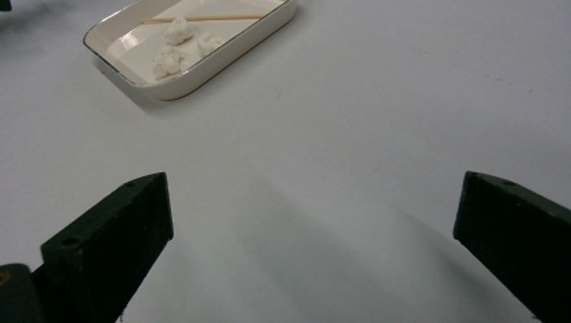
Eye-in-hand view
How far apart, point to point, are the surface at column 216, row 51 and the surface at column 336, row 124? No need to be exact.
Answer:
9 cm
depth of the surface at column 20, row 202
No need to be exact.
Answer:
17 cm
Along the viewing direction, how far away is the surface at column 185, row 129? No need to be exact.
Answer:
18 cm
